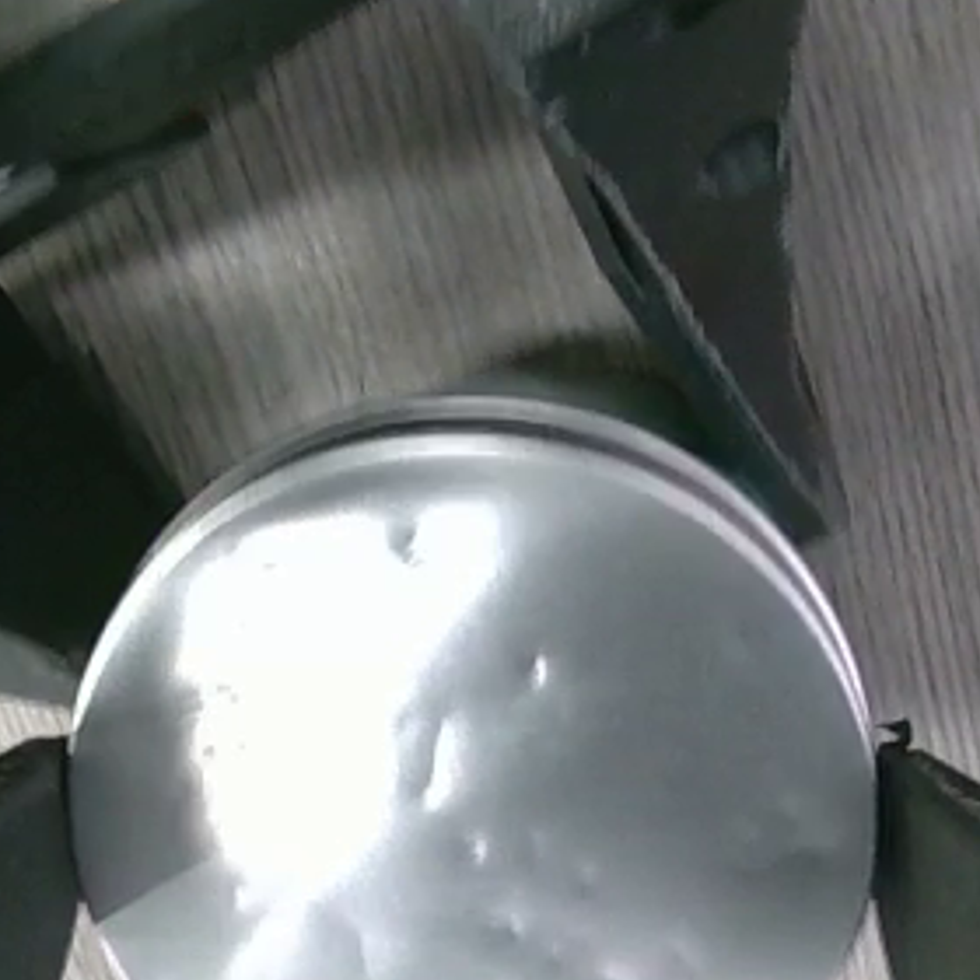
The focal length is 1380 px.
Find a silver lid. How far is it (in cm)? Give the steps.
Pixel: (470, 750)
Edges: (75, 805), (873, 805)
Apparent size = 873 - 75 = 798 px
Physical size: about 8.0 cm
Distance from the camera = focal length * physical size / apparent size = 1380 * 8.0 / 798 = 13.8 cm
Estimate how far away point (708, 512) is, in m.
0.127
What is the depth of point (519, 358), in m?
0.191
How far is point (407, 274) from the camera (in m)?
0.190
